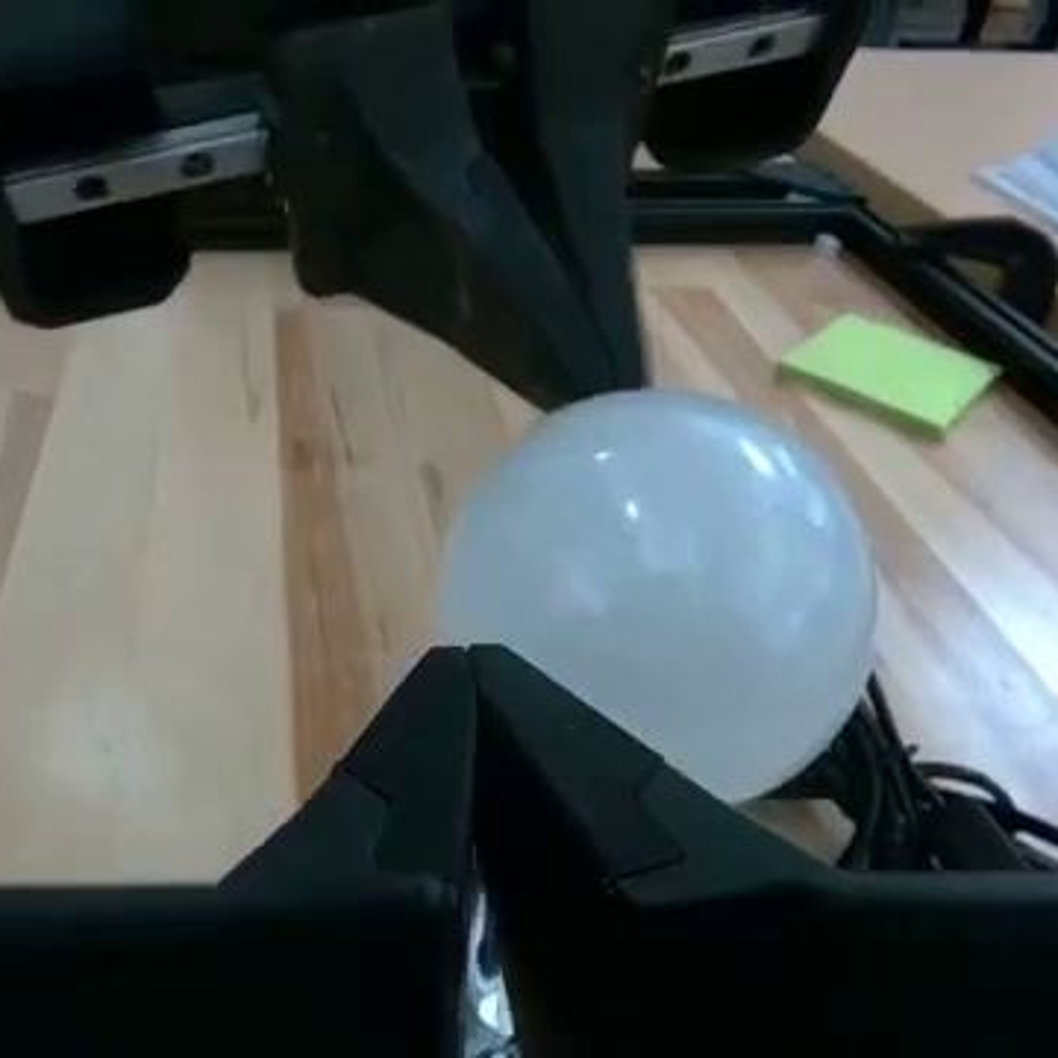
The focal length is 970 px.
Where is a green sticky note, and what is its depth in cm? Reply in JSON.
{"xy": [880, 365], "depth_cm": 43.2}
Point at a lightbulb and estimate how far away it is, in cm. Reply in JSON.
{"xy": [656, 548], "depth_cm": 12.1}
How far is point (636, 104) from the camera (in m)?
0.18
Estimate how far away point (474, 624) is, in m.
0.13
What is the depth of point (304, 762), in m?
0.26
